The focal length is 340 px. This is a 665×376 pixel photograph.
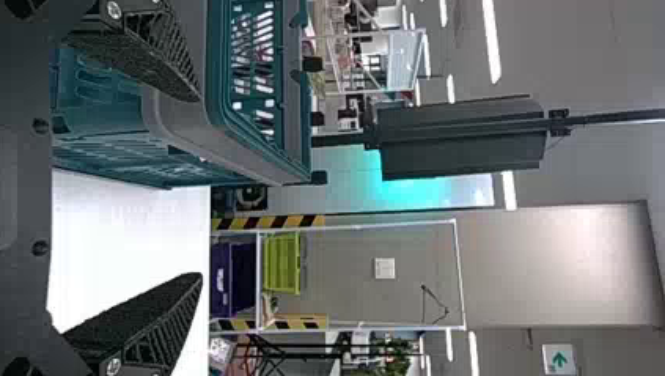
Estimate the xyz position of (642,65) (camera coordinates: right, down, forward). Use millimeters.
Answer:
(1811, -718, 1955)

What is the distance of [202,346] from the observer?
2.242 feet

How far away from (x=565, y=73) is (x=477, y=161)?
1.919 metres

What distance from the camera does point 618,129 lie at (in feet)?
7.094

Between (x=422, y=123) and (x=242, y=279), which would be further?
(x=242, y=279)

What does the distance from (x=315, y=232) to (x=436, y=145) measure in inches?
41.18

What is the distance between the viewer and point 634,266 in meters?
1.916

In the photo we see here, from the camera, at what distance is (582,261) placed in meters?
1.958

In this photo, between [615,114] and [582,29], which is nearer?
[615,114]

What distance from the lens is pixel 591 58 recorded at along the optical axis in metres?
2.383

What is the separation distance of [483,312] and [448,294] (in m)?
0.216

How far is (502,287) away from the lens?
6.572 feet

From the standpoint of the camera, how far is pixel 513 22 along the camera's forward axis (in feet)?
11.836

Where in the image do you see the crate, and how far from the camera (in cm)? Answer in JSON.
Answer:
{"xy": [180, 128], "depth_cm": 23.9}

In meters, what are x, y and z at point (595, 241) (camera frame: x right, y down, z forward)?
(1.540, 0.314, 1.966)

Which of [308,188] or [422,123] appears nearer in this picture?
[422,123]

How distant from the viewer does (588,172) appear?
97.13 inches

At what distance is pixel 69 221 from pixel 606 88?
2.926m
